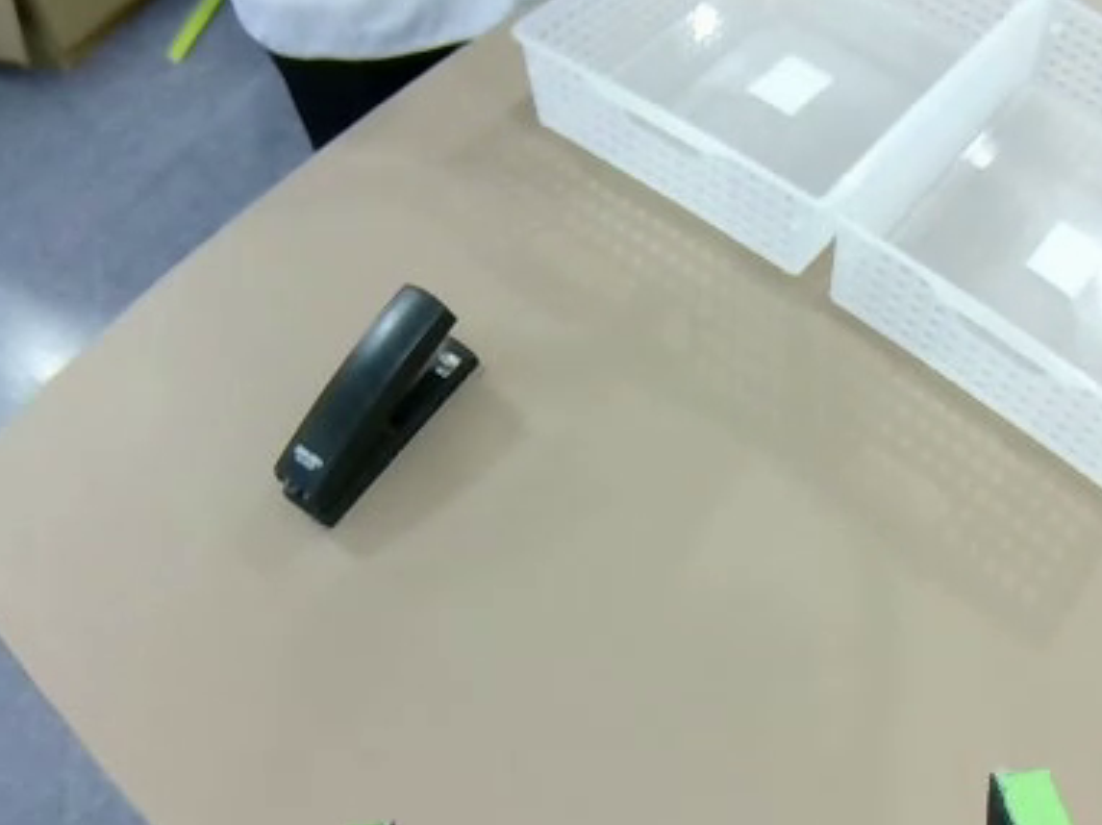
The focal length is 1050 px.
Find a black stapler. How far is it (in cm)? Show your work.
Location: (405, 367)
Edges: (292, 497), (450, 313)
Size in the image = sqrt((450 - 292)^2 + (497 - 313)^2) = 243 px
Real size ≈ 11.5 cm
Distance from the camera = focal length * real size / size in the image = 1050 * 11.5 / 243 = 49.7 cm
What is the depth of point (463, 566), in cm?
50.0
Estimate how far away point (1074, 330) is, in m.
0.55
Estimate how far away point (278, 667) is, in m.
0.48
